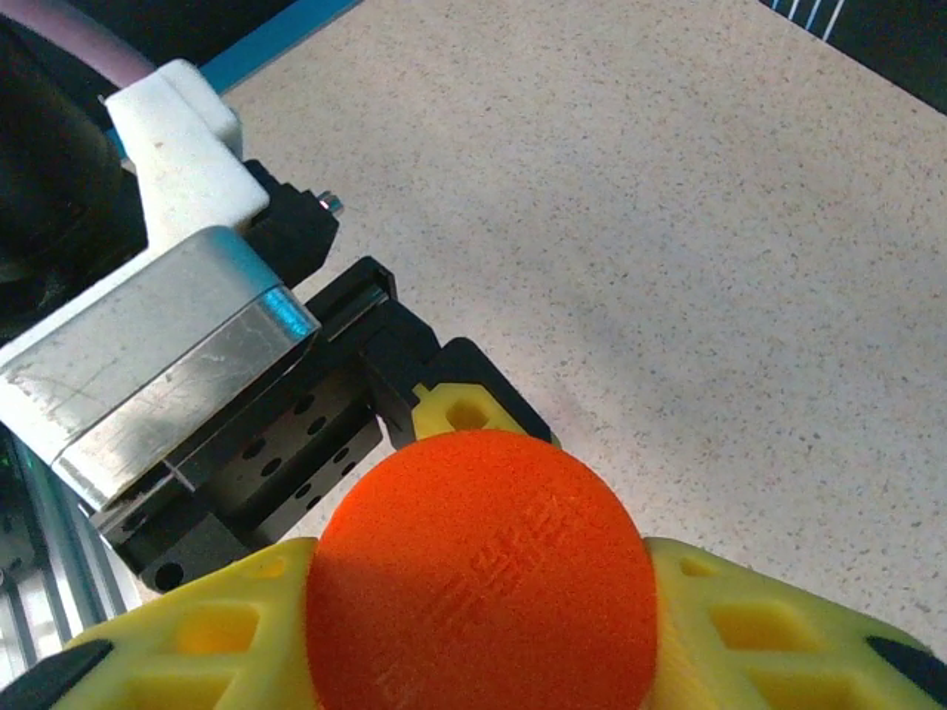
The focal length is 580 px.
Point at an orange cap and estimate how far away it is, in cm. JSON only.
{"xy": [481, 577], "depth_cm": 7.4}
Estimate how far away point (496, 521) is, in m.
0.078
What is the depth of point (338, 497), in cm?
41.7
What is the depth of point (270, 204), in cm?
10.1
